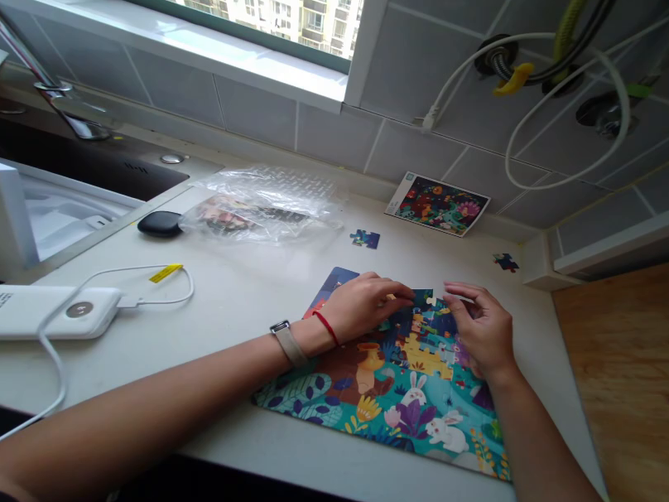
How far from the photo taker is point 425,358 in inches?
14.15

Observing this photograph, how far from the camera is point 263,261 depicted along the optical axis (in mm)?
431

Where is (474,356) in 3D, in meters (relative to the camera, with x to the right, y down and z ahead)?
(0.176, 0.173, 0.314)

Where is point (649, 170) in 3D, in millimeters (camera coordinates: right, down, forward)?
(475, -159, 302)

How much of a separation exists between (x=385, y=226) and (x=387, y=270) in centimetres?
13.3

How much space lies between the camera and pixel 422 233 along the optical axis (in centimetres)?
51.8

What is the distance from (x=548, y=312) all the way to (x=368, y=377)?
366mm

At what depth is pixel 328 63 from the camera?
428 mm

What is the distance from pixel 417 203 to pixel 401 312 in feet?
0.903

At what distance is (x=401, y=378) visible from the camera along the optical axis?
1.115ft

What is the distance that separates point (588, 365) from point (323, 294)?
1.369 feet

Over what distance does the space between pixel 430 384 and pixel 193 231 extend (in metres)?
0.450

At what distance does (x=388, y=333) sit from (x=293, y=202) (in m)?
0.300

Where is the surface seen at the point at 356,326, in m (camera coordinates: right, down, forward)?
(0.029, 0.118, 0.319)

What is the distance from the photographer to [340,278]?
415 millimetres

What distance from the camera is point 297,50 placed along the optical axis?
43.1cm

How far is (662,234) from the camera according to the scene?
276mm

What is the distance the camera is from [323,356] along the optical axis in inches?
13.91
